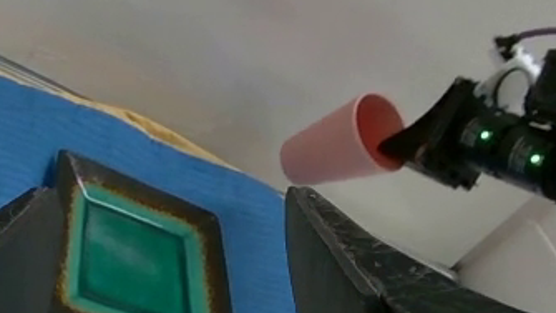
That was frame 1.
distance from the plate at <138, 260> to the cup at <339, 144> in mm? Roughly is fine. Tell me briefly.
Around 237 mm, point to point.
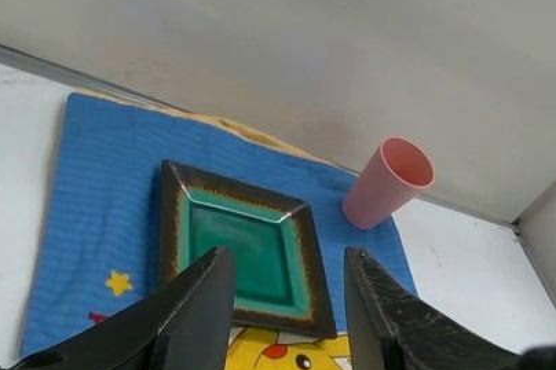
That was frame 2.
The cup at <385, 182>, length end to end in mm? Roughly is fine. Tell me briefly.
Looks like 142 mm.
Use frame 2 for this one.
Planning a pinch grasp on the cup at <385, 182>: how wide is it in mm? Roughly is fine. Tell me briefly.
About 75 mm, judging by the image.
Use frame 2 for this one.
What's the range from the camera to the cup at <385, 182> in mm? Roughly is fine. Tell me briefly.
Roughly 710 mm from the viewpoint.
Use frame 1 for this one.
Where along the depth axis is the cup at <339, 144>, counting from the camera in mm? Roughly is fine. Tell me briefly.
671 mm from the camera.
